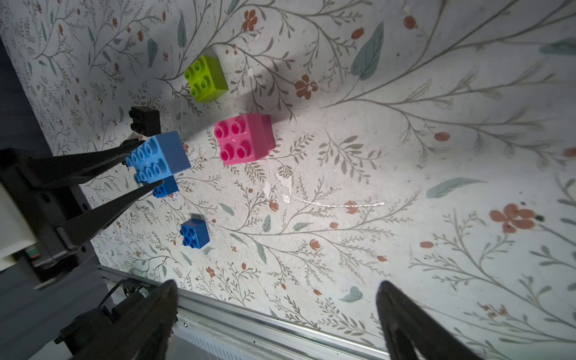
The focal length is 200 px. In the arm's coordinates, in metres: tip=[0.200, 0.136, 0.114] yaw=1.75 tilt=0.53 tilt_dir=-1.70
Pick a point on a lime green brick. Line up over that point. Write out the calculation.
Lime green brick: at (205, 75)
Where the gripper would land: (338, 203)
Error right in the image ≈ -0.133 m
Error up in the image ≈ 0.104 m
Image right, in the arm's axes = (cos(yaw), sin(yaw)) = (cos(1.75), sin(1.75)) = (-0.178, 0.984)
Image up, in the arm's axes = (-sin(yaw), cos(yaw)) = (-0.984, -0.178)
Move = error right × image right + error up × image up = -0.133 × (-0.178, 0.984) + 0.104 × (-0.984, -0.178) = (-0.079, -0.149) m
Target = tip + move = (0.200, 0.136) + (-0.079, -0.149) = (0.121, -0.013) m
Distance to move = √((-0.079)² + (-0.149)²) = 0.169 m
Lined up already (within 0.02 m)? 0.169 ≥ 0.02, so no
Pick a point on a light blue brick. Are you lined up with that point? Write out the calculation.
Light blue brick: at (159, 159)
Where the gripper would land: (338, 203)
Error right in the image ≈ -0.128 m
Error up in the image ≈ 0.038 m
Image right, in the arm's axes = (cos(yaw), sin(yaw)) = (cos(1.75), sin(1.75)) = (-0.178, 0.984)
Image up, in the arm's axes = (-sin(yaw), cos(yaw)) = (-0.984, -0.178)
Move = error right × image right + error up × image up = -0.128 × (-0.178, 0.984) + 0.038 × (-0.984, -0.178) = (-0.015, -0.133) m
Target = tip + move = (0.200, 0.136) + (-0.015, -0.133) = (0.185, 0.003) m
Distance to move = √((-0.015)² + (-0.133)²) = 0.134 m
Lined up (within 0.02 m)? 0.134 ≥ 0.02, so no
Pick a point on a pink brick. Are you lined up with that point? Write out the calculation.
Pink brick: at (244, 135)
Where the gripper would land: (338, 203)
Error right in the image ≈ -0.057 m
Error up in the image ≈ 0.059 m
Image right, in the arm's axes = (cos(yaw), sin(yaw)) = (cos(1.75), sin(1.75)) = (-0.178, 0.984)
Image up, in the arm's axes = (-sin(yaw), cos(yaw)) = (-0.984, -0.178)
Move = error right × image right + error up × image up = -0.057 × (-0.178, 0.984) + 0.059 × (-0.984, -0.178) = (-0.048, -0.067) m
Target = tip + move = (0.200, 0.136) + (-0.048, -0.067) = (0.152, 0.069) m
Distance to move = √((-0.048)² + (-0.067)²) = 0.082 m
Lined up (within 0.02 m)? 0.082 ≥ 0.02, so no
